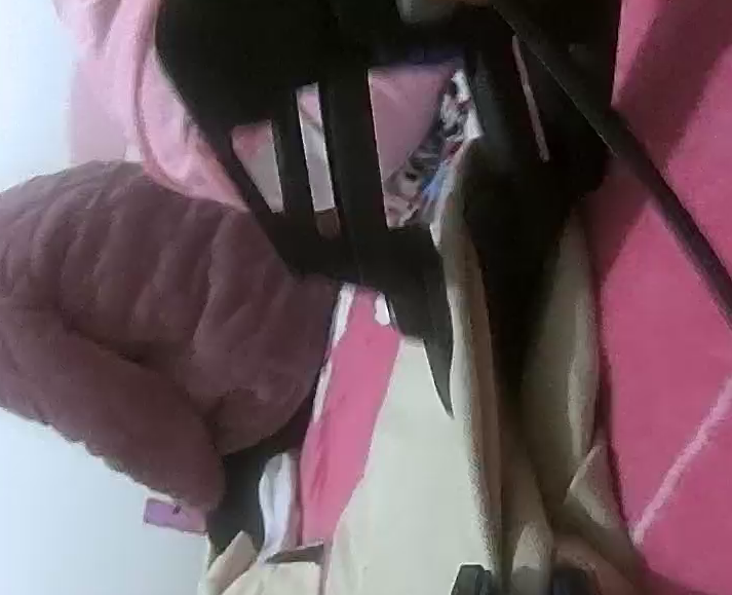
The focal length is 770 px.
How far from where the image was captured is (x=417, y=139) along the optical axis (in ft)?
1.647

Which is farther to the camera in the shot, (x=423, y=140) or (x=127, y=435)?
(x=127, y=435)

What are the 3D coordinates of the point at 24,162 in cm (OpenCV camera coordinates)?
(-77.0, -31.4, 157.3)

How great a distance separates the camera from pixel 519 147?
21.6 centimetres

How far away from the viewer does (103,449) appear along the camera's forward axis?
2.955 feet

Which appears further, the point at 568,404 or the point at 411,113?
the point at 411,113

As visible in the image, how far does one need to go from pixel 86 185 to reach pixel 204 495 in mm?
444

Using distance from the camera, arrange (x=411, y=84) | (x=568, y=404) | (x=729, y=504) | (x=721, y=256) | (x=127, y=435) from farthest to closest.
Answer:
1. (x=127, y=435)
2. (x=411, y=84)
3. (x=568, y=404)
4. (x=721, y=256)
5. (x=729, y=504)

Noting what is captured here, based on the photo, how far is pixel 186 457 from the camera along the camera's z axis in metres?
0.953

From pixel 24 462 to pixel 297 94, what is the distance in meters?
1.882

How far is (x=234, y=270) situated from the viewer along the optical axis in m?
0.927

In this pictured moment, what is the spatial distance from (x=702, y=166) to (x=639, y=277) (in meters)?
0.035

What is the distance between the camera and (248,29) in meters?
0.180

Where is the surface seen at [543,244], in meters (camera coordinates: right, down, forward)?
(0.053, -0.017, 0.229)

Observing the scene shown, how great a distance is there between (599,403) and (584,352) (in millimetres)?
14

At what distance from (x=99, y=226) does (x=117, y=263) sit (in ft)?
0.176

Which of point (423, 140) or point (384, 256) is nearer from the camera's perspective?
point (384, 256)

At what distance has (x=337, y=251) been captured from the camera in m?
0.217

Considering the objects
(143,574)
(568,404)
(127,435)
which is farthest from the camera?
(143,574)

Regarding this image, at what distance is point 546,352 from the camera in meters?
0.216

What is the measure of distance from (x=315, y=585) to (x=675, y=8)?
0.483 m

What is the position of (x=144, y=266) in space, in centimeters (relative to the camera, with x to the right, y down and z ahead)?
(-27.4, -4.3, 91.7)

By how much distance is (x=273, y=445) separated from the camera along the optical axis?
3.211ft
